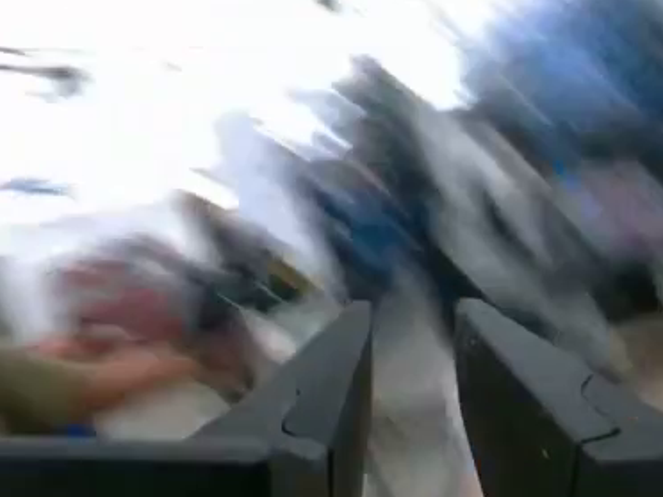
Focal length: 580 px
**Question:** What is the distance between the camera and pixel (75, 88)? No need to be exact. Tell me briefly.
**Answer:** I'd say 2.2 metres.

**Question:** What's the as-the-crow-flies distance from pixel (533, 496) to pixel (182, 2)? No need to be exact. Tell me briefly.
**Answer:** Roughly 2.4 metres in a straight line.

**Question:** Need to know if pixel (159, 0) is further from the camera than pixel (544, 362).
**Answer:** yes

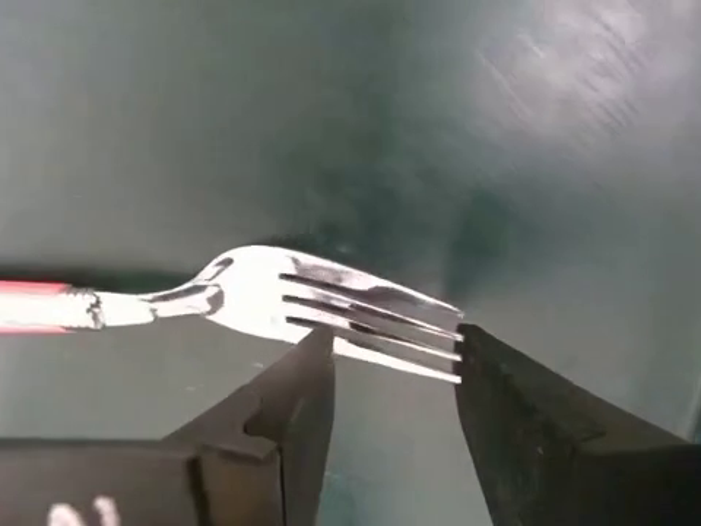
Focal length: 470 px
**Question:** What is the distance between the camera and pixel (359, 176)? No need to be exact. Tell me briefly.
**Answer:** I'd say 0.1 metres.

**Question:** Need to know if pixel (551, 465) is further from the camera than pixel (50, 211).
**Answer:** no

